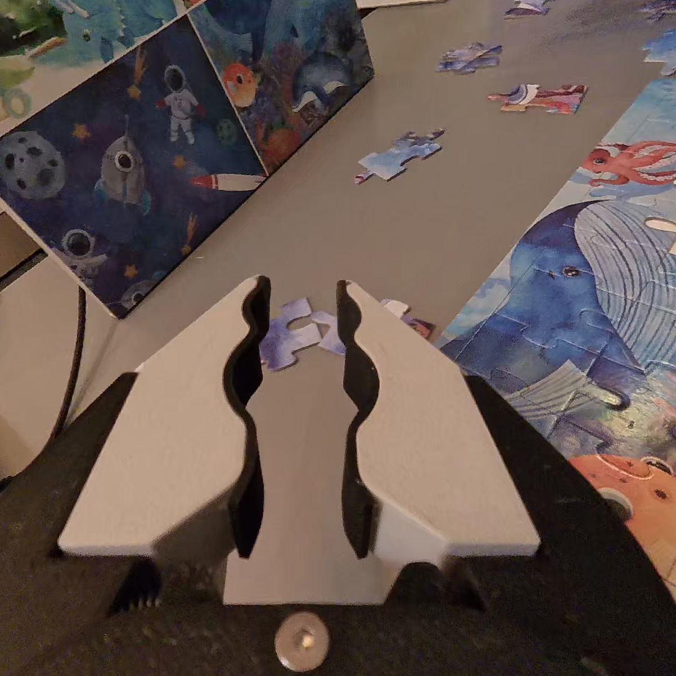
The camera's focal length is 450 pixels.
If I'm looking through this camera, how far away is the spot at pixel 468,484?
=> about 7.4 cm
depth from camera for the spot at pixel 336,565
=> about 16.8 cm
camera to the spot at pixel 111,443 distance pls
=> about 7.7 cm
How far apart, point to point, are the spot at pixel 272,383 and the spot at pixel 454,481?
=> about 15.6 cm
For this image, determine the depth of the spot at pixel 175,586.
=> about 5.9 cm
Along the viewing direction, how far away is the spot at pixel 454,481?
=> about 7.4 cm
